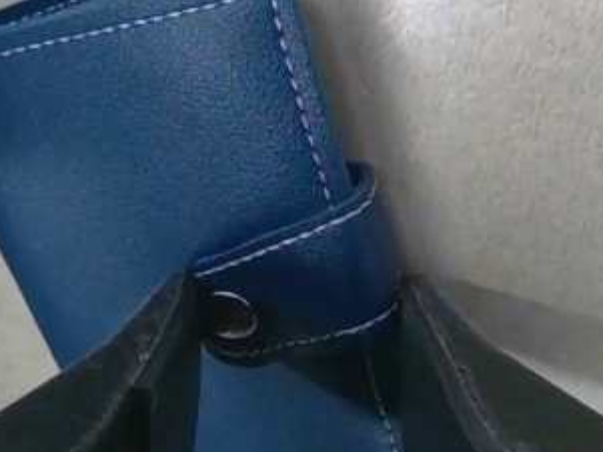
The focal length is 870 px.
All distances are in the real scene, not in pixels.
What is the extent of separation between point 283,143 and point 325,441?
54 millimetres

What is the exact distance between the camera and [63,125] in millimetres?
141

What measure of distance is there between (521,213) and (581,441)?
6.2 centimetres

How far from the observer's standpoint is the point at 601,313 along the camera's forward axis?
13.8 cm

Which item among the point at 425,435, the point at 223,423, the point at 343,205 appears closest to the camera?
the point at 425,435

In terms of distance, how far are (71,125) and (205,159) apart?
0.02m

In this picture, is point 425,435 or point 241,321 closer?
point 425,435

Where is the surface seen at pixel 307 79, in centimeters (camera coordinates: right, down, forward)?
(0.1, -2.1, 12.4)

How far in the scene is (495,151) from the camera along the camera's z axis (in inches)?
5.23

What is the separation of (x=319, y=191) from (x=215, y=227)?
20mm

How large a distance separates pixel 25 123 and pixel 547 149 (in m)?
0.08

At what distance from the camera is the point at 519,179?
0.13m

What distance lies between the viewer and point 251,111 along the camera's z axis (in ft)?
0.42

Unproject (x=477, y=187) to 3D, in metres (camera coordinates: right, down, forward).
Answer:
(0.028, -0.006, 0.137)

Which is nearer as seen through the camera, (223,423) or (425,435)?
(425,435)

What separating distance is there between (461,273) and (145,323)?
0.182 feet

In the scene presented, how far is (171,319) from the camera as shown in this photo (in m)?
0.12

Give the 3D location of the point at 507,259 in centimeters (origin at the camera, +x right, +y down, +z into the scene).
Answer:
(3.4, 0.5, 14.1)

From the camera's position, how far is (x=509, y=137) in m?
0.13

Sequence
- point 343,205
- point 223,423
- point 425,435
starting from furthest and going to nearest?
point 223,423, point 343,205, point 425,435

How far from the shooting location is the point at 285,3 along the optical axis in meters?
0.12

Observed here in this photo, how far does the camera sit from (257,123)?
12.8cm
